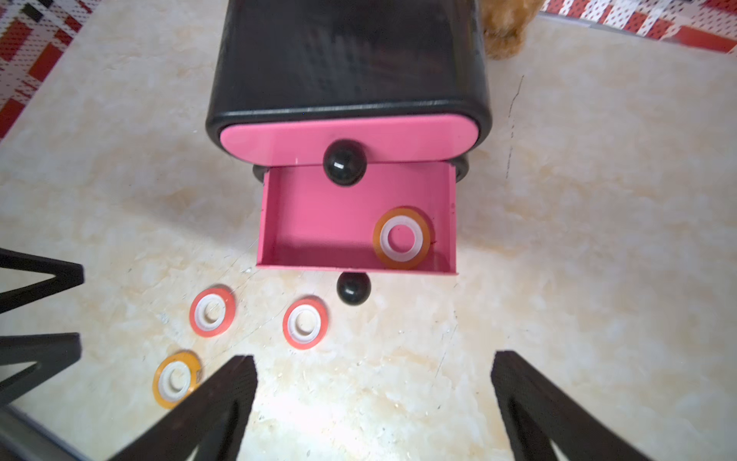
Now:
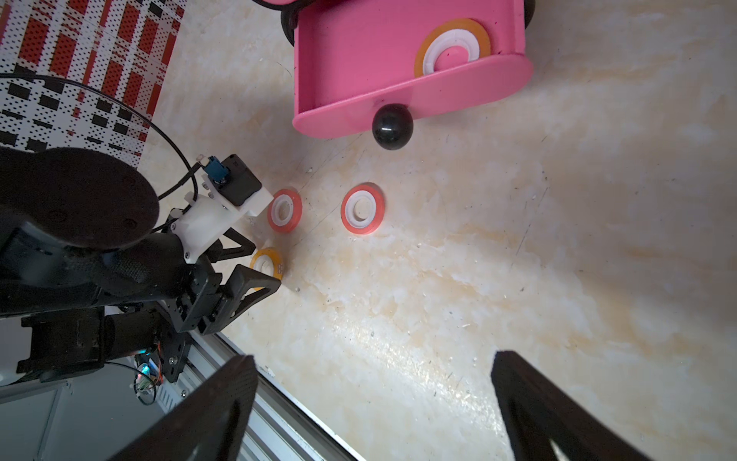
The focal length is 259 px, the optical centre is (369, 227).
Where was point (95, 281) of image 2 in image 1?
moved
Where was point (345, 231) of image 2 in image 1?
[285, 343]
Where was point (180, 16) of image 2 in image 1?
[72, 29]
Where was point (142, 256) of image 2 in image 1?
moved
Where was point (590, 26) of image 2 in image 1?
[484, 209]
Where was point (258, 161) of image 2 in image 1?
[181, 246]
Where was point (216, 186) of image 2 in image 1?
moved
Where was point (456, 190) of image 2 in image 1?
[392, 316]
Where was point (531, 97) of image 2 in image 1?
hidden
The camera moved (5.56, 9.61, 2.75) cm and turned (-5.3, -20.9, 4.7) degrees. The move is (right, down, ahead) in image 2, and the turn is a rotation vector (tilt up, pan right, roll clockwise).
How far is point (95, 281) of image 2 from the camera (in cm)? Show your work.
Same point in image 1: it moved, so can't triangulate
Estimated depth ≈ 18.5 cm
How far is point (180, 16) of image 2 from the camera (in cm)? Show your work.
Same point in image 1: (72, 29)
Lens distortion: small, but non-square pixels can throw off triangulation
Estimated depth ≈ 59.0 cm
